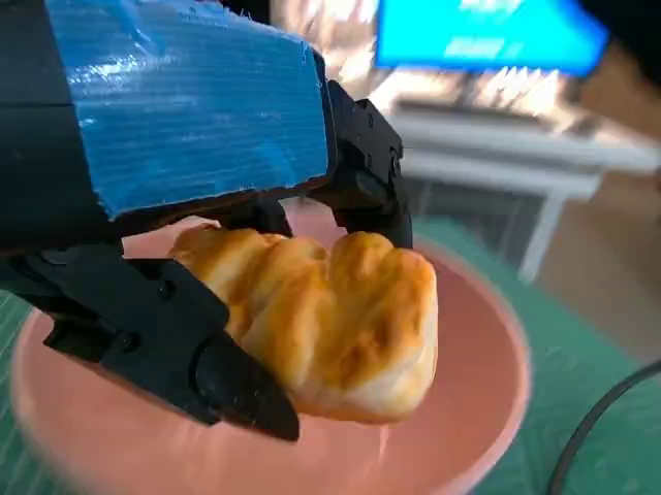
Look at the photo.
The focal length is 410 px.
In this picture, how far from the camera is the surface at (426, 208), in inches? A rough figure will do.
54 inches.
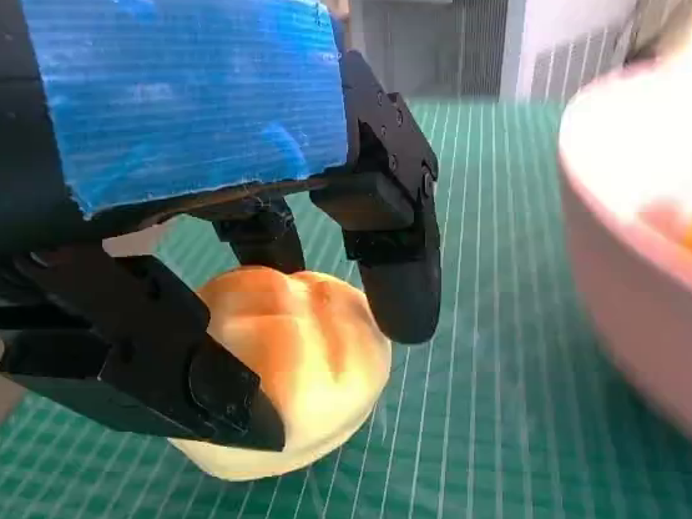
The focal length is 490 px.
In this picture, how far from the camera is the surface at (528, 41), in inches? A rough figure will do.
41 inches.
